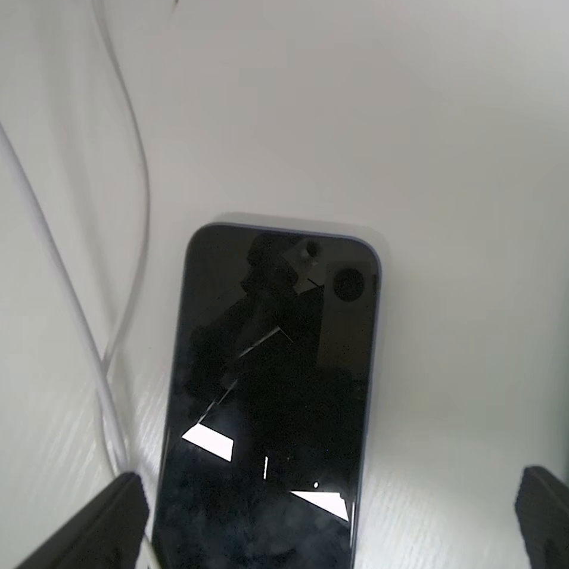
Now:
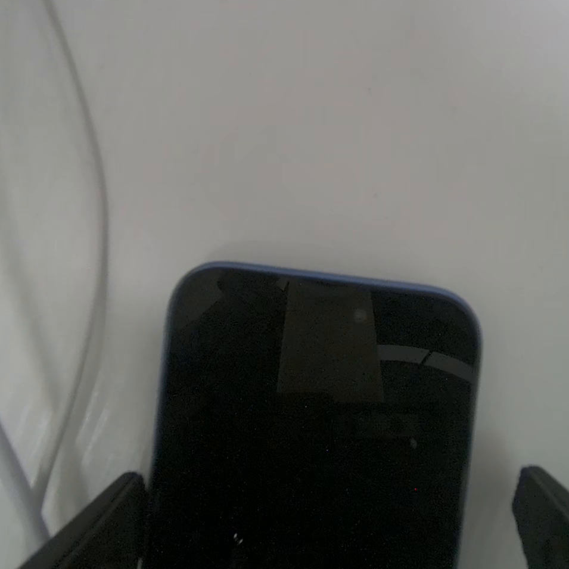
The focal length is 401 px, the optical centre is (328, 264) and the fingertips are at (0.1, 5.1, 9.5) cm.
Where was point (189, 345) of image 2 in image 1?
[198, 297]
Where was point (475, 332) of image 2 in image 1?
[378, 265]
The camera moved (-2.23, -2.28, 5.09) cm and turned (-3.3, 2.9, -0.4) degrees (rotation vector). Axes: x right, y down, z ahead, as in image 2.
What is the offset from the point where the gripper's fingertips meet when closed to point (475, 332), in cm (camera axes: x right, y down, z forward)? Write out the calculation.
In image 1: (378, 265)
Lens distortion: small
Without the rotation = (378, 265) rotated by (3.3, -2.9, 0.4) degrees = (358, 242)
Disparity in x = 358 - 475 = -117 px
Pixels from centre = 358 - 328 = 30 px
Depth = (focal length × move right - pixels from centre × move ahead) / disparity = (401 × (-2.23) - 30 × 5.09) / (-117) = (-894.23 - 152.7) / (-117) = -1046.93 / (-117) = 8.9 cm
Right of the camera = (x - centre x) × depth / focal length = (475 - 328) × 8.9 / 401 = 3.3 cm
Down from the camera = (y - centre y) × depth / focal length = (332 - 264) × 8.9 / 401 = 1.5 cm
From the fingertips = (right, down, depth) - fingertips = (3.3, 1.5, 8.9) - (0.1, 5.1, 9.5) = (3.2, -3.6, -0.6) cm
Between the fingers? no
